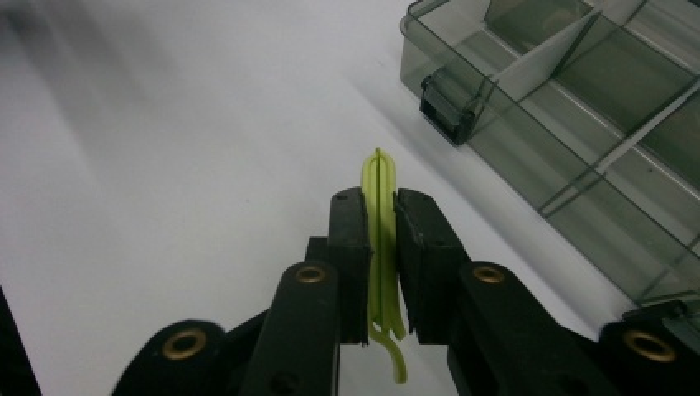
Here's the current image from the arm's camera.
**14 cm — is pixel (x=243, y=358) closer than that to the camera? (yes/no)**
Yes

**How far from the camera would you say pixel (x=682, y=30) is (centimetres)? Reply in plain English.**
Pixel (x=682, y=30) appears at a camera distance of 20 cm.

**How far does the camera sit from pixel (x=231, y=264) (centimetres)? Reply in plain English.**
The estimated depth of pixel (x=231, y=264) from the camera is 15 cm.

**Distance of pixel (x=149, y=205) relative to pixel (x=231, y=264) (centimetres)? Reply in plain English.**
The estimated distance from pixel (x=149, y=205) to pixel (x=231, y=264) is 5 cm.

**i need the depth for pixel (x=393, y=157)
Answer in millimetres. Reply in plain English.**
Pixel (x=393, y=157) is at a depth of 169 mm.

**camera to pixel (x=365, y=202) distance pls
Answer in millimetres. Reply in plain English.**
The range from the camera to pixel (x=365, y=202) is 92 mm.

